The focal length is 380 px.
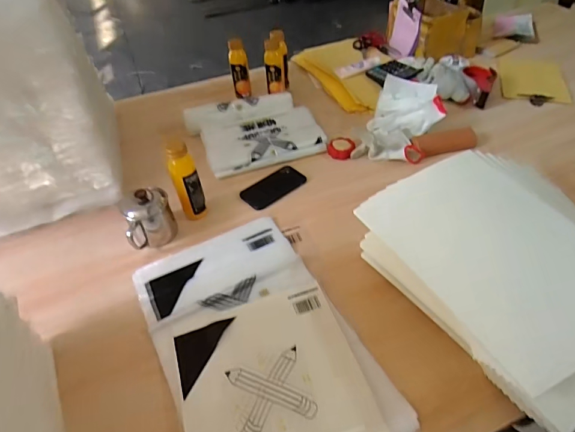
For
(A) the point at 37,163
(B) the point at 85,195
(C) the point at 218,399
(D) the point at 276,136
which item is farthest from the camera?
(D) the point at 276,136

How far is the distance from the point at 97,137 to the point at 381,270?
1.941ft

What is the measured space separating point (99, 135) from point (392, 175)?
61.4cm

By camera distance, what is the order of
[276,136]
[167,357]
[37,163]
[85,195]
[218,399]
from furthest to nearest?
1. [276,136]
2. [85,195]
3. [37,163]
4. [167,357]
5. [218,399]

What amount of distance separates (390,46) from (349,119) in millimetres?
414

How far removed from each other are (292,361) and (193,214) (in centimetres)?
37.8

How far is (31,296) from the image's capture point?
0.663 metres

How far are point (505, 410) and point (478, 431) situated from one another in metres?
0.047

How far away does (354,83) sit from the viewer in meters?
1.126

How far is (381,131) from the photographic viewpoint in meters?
0.960

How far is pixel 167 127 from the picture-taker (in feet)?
3.495

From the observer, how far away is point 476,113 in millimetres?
1027

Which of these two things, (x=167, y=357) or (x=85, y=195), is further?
(x=85, y=195)

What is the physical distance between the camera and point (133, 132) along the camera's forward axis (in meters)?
1.027

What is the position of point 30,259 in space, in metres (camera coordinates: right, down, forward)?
(-0.481, 0.081, 0.735)

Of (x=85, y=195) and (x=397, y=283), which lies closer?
(x=397, y=283)

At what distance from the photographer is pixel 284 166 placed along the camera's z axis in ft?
2.963

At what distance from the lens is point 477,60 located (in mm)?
1165

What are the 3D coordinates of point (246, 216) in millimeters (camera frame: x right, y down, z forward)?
(-88, 1, 825)

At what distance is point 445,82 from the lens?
1020 mm

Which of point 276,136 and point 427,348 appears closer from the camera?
point 427,348

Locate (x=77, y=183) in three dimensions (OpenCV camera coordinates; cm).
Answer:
(-42.9, -6.7, 79.9)

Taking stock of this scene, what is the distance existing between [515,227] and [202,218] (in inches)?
23.08
